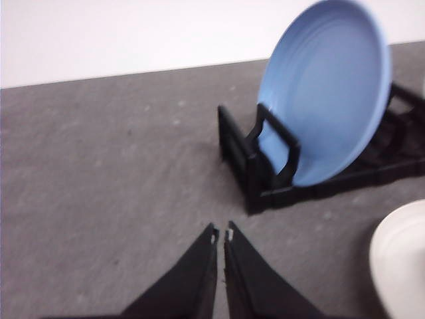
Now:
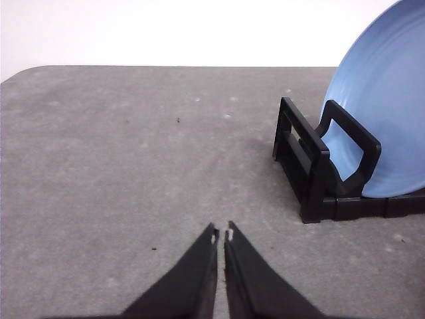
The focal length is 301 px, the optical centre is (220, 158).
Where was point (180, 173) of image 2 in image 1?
[135, 187]
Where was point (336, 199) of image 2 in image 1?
[271, 192]
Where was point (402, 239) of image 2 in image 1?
[330, 217]
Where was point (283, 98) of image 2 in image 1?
[219, 107]
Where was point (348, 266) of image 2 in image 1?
[285, 248]
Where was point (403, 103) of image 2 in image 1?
[320, 99]
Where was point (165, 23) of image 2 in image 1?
[105, 34]
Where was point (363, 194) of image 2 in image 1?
[293, 184]
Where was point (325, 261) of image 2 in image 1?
[266, 247]
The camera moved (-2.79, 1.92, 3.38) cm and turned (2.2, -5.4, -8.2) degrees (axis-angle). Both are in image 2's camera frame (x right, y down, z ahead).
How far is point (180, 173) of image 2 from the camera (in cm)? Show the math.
In image 1: (135, 187)
Lens distortion: small
Without the rotation = (135, 187) rotated by (-2.2, 5.4, 8.2) degrees = (161, 188)
Disparity in x = 161 - 180 = -19 px
Pixels from centre = 161 - 220 = -59 px
Depth = (focal length × move right - pixels from centre × move ahead) / disparity = (301 × (-2.79) - (-59) × 3.38) / (-19) = (-839.79 - (-199.42)) / (-19) = -640.37 / (-19) = 33.7 cm
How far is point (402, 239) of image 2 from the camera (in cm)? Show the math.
In image 1: (330, 217)
Lens distortion: small
Without the rotation = (330, 217) rotated by (-2.2, 5.4, 8.2) degrees = (354, 250)
Disparity in x = 354 - 402 = -48 px
Pixels from centre = 354 - 220 = 134 px
Depth = (focal length × move right - pixels from centre × move ahead) / disparity = (301 × (-2.79) - 134 × 3.38) / (-48) = (-839.79 - 452.92) / (-48) = -1292.71 / (-48) = 26.9 cm
